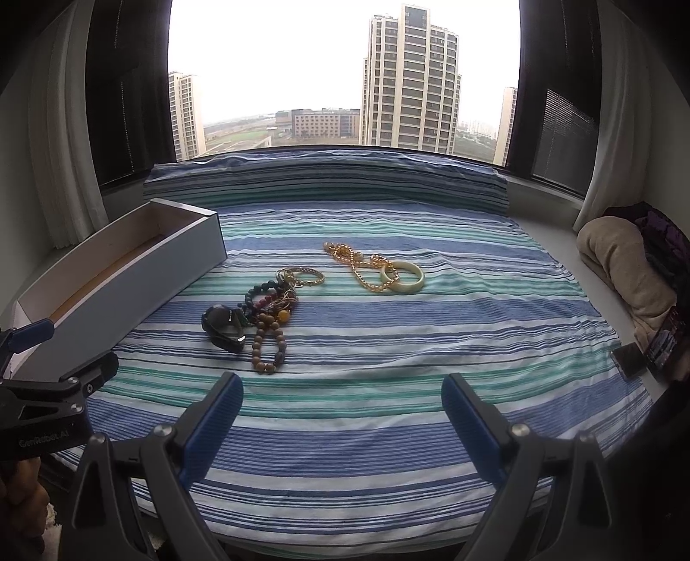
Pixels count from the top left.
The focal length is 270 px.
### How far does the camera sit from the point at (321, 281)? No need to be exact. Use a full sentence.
The estimated depth of the point at (321, 281) from the camera is 427 millimetres.

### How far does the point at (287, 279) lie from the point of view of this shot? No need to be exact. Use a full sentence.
Relative to the camera, the point at (287, 279) sits at a depth of 411 millimetres.

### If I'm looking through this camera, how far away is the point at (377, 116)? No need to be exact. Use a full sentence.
Looking through the camera, the point at (377, 116) is about 721 millimetres away.

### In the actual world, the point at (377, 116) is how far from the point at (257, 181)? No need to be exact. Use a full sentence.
The straight-line distance between the point at (377, 116) and the point at (257, 181) is 450 millimetres.

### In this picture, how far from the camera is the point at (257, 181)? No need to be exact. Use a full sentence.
The z-distance from the camera to the point at (257, 181) is 688 millimetres.

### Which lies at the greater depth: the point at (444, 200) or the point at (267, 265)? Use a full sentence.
Of the point at (444, 200) and the point at (267, 265), the more distant from the viewpoint is the point at (444, 200).

